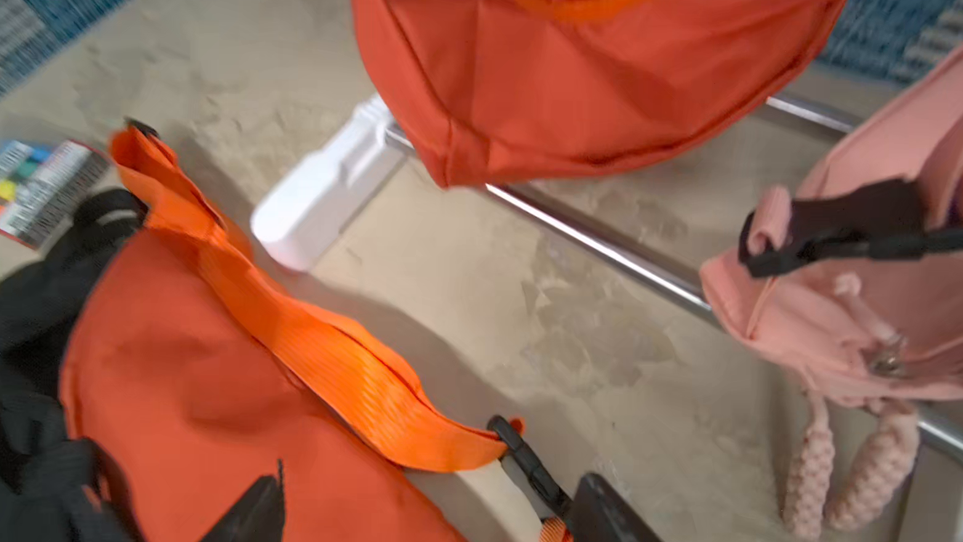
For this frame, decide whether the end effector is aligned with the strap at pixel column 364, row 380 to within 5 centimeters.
No
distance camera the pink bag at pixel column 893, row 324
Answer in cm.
That's 16.4 centimeters.
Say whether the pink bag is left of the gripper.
No
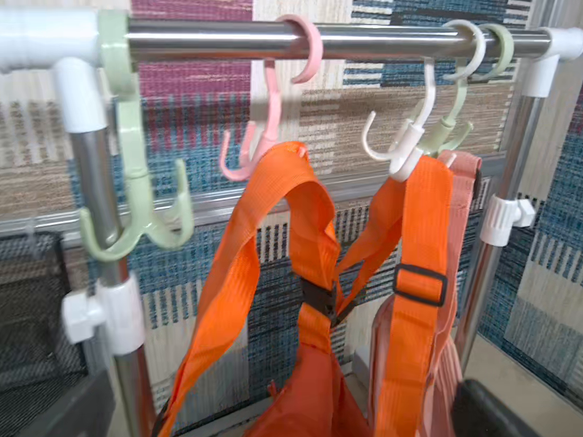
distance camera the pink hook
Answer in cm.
That's 21.8 centimeters.
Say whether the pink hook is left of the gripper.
No
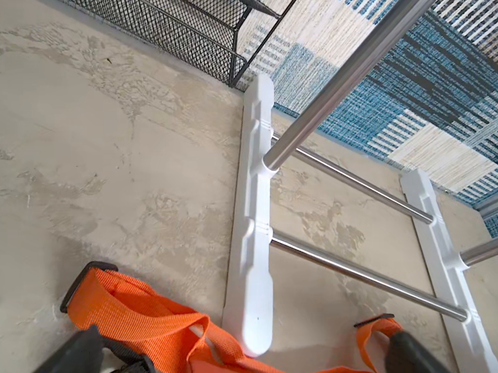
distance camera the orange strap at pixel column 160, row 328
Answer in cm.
That's 24.0 centimeters.
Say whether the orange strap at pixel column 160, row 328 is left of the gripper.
Yes
